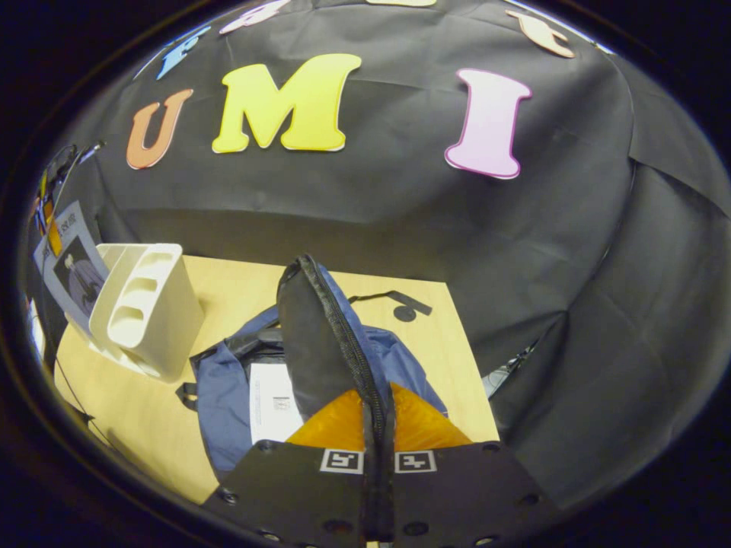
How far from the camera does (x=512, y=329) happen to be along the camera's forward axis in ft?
2.37

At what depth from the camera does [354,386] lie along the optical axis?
0.12 m

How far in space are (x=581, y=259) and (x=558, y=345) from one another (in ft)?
1.10

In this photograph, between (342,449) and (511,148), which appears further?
(511,148)

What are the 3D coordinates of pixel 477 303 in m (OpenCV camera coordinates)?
(0.337, 0.093, 0.695)

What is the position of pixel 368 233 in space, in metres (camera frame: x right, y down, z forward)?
(0.007, -0.115, 0.614)

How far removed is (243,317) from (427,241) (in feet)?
1.61

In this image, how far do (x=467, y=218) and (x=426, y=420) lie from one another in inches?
21.45

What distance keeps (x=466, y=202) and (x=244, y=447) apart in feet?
2.23

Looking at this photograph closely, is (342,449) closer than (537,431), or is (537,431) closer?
(342,449)

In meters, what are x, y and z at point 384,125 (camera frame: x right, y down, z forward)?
(0.034, -0.355, 0.439)

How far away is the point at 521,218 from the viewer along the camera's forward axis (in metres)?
0.50

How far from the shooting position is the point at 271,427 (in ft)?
0.91

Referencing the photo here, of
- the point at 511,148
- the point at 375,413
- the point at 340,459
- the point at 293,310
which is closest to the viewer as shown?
the point at 340,459

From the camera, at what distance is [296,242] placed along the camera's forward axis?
657 mm

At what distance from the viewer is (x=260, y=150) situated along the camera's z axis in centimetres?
51.0

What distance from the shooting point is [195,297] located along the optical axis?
0.46 m

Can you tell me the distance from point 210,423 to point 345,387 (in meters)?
0.34

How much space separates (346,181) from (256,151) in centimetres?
25.3

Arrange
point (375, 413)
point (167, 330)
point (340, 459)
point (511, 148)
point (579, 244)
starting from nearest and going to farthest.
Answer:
point (340, 459) < point (375, 413) < point (167, 330) < point (511, 148) < point (579, 244)

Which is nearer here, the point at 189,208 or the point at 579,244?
the point at 579,244

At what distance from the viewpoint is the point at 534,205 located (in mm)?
474

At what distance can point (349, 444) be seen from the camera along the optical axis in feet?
0.24
